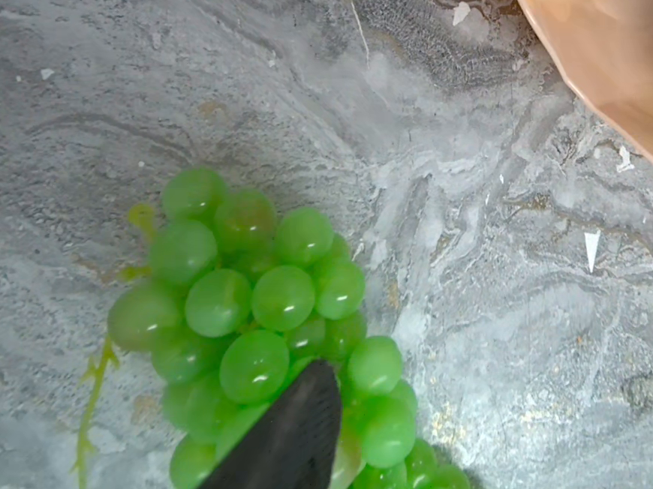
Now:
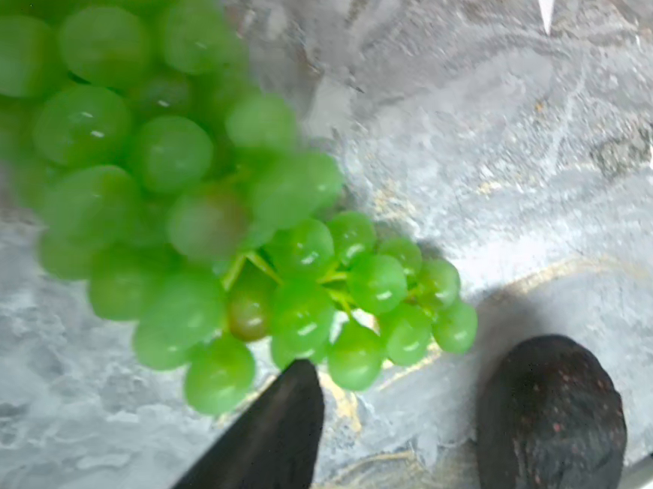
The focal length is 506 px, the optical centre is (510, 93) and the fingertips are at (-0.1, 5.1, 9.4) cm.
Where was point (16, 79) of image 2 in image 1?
[217, 324]
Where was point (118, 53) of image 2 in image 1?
[292, 306]
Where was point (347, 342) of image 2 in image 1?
out of view
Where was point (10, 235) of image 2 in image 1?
[134, 438]
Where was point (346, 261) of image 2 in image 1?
out of view
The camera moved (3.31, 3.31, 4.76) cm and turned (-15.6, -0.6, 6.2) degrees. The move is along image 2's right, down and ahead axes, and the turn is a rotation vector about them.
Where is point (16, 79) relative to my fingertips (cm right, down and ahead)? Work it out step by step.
Same point in image 1: (217, 324)
Lens distortion: small
Without the rotation = (217, 324) rotated by (15.6, 0.6, -6.2) degrees = (266, 198)
Parallax in x = 266 − 16 = 250 px
Pixels from centre = 266 − 510 = -244 px
Depth = (focal length × move right − pixels from centre × move ahead) ÷ parallax = (506 × 3.31 − (-244) × 4.76) ÷ 250 = (1674.86 − (-1161.44)) ÷ 250 = 2836.3 ÷ 250 = 11.3 cm
Right of the camera = (x − centre x) × depth ÷ focal length = (16 − 510) × 11.3 ÷ 506 = -11.0 cm
Down from the camera = (y − centre y) × depth ÷ focal length = (79 − 93) × 11.3 ÷ 506 = -0.3 cm
Offset = (right, down, depth) − fingertips = (-11.0, -0.3, 11.3) − (-0.1, 5.1, 9.4) = (-10.9, -5.4, 1.9) cm
Would the fingertips close on that exact spot? no
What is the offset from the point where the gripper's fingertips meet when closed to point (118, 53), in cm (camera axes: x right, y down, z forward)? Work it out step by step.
Same point in image 1: (292, 306)
Lens distortion: small
Without the rotation = (292, 306) rotated by (15.6, 0.6, -6.2) degrees = (330, 177)
Parallax in x = 330 − 118 = 212 px
Pixels from centre = 330 − 510 = -180 px
Depth = (focal length × move right − pixels from centre × move ahead) ÷ parallax = (506 × 3.31 − (-180) × 4.76) ÷ 212 = (1674.86 − (-856.8)) ÷ 212 = 2531.66 ÷ 212 = 11.9 cm
Right of the camera = (x − centre x) × depth ÷ focal length = (118 − 510) × 11.9 ÷ 506 = -9.2 cm
Down from the camera = (y − centre y) × depth ÷ focal length = (53 − 93) × 11.9 ÷ 506 = -0.9 cm
Offset = (right, down, depth) − fingertips = (-9.2, -0.9, 11.9) − (-0.1, 5.1, 9.4) = (-9.1, -6.0, 2.5) cm
Would the fingertips close on that exact spot? no
